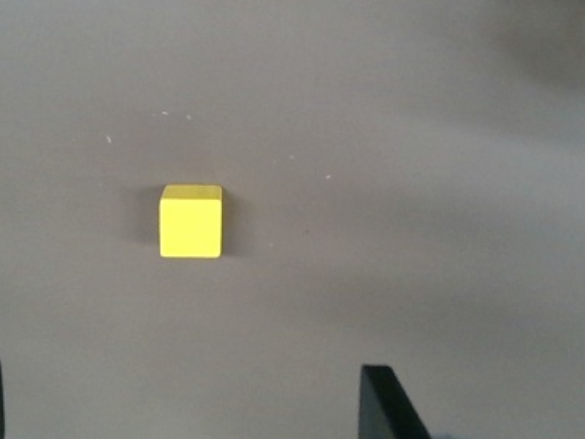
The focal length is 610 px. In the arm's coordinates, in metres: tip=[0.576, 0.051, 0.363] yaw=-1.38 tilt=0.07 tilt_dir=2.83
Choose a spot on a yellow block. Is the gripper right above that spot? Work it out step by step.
Yellow block: at (189, 206)
Spot straight below the gripper: (224, 151)
Offset right in the picture ~ -0.027 m
Offset up in the picture ~ -0.036 m
Picture right, in the arm's axes = (cos(yaw), sin(yaw)) = (cos(-1.38), sin(-1.38)) = (0.190, -0.982)
Picture up, in the arm's axes = (-sin(yaw), cos(yaw)) = (0.982, 0.190)
Move = offset right * picture right + offset up * picture up = -0.027 * (0.190, -0.982) + (-0.036) * (0.982, 0.190) = (-0.040, 0.020) m
Goal = tip + move = (0.576, 0.051) + (-0.040, 0.020) = (0.536, 0.071) m
Distance to move = sqrt((-0.040)**2 + 0.020**2) = 0.045 m
Lined up (within 0.02 m)? 0.045 >= 0.02, so no
